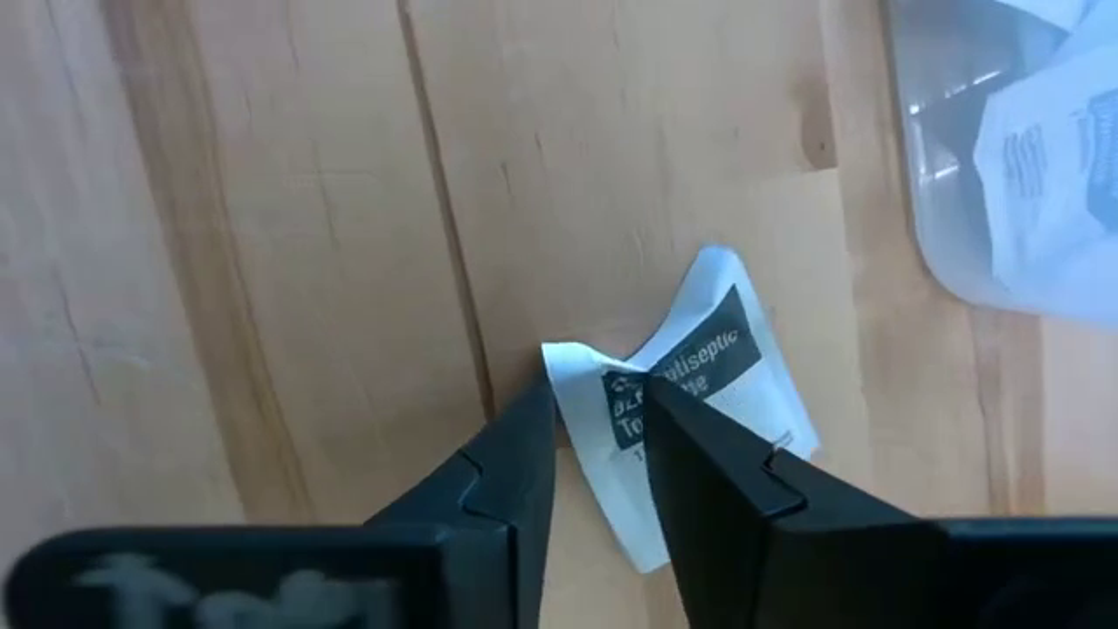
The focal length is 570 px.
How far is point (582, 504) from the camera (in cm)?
11.3
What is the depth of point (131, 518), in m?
0.090
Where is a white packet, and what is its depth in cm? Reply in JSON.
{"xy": [1045, 149], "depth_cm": 12.7}
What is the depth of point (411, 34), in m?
0.096
